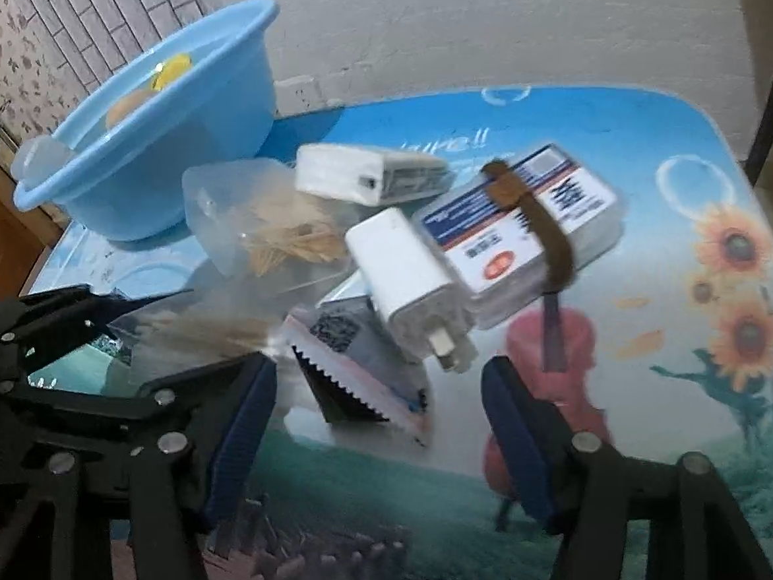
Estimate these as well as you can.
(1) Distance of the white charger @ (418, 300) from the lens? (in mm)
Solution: Depth: 124 millimeters.
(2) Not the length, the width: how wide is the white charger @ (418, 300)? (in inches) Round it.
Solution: It measures about 1 inch.
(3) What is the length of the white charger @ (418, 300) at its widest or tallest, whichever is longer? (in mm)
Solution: Somewhere around 66 millimeters.
